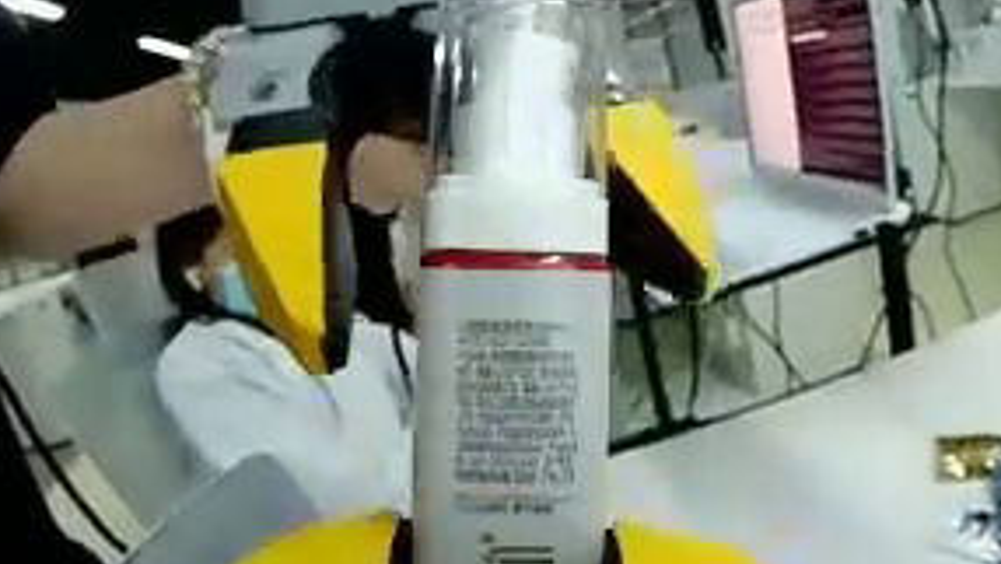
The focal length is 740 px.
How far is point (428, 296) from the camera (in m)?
0.104
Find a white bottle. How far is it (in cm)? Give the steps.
Pixel: (512, 394)
Endpoints: (423, 371), (608, 375)
Span in pixels = √((608 − 423)² + (375 − 371)²) = 185 px
Physical span ≈ 2.6 cm
Depth = focal length × physical span ÷ span in pixels = 740 × 2.6 ÷ 185 = 10.4 cm
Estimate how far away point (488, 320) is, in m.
0.102
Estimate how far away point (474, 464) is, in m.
0.098
